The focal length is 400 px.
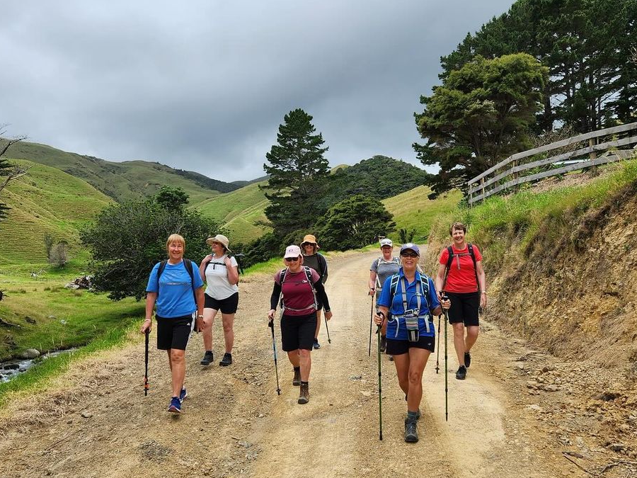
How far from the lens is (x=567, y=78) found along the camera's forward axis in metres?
32.3

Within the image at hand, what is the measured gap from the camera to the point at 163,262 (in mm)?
6216

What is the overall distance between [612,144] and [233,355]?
10.5 meters

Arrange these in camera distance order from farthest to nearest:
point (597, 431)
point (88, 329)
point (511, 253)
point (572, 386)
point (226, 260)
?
point (88, 329), point (511, 253), point (226, 260), point (572, 386), point (597, 431)

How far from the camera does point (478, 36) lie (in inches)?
1381

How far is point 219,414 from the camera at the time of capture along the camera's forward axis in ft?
19.6

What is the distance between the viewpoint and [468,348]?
6581mm

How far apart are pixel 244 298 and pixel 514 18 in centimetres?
3333

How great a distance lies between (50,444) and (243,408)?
256cm

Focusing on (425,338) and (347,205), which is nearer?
(425,338)

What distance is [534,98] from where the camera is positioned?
26.1m

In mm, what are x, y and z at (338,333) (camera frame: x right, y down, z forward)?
(524, 2363, 9859)

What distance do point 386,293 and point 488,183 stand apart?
13.3m

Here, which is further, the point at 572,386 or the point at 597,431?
the point at 572,386

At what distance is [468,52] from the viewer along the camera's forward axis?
35.3 metres

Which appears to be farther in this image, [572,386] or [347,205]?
[347,205]

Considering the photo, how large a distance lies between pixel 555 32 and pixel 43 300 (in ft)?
159

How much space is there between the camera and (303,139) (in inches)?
2000

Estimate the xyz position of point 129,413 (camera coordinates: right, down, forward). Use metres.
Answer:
(-2.89, 2.69, 6.24)

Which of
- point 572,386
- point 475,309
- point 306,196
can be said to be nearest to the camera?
point 572,386

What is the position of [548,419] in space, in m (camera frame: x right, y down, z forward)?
(2.94, 2.30, 4.84)

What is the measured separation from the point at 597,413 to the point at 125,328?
1250cm

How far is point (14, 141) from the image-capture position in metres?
20.5
